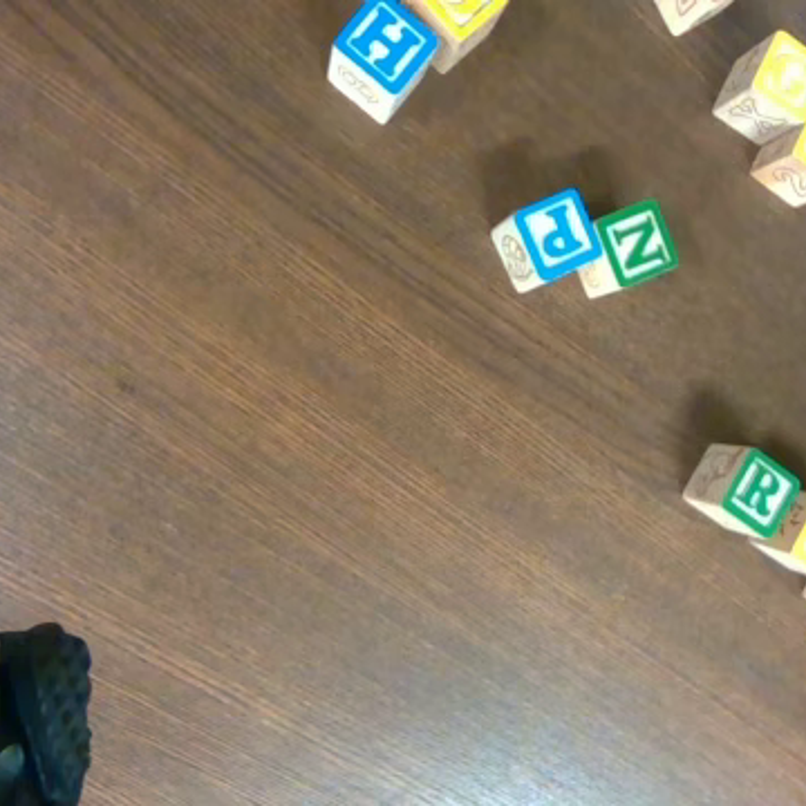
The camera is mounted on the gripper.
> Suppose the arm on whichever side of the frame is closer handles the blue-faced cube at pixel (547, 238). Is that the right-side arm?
yes
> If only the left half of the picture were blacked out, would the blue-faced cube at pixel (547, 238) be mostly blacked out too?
no
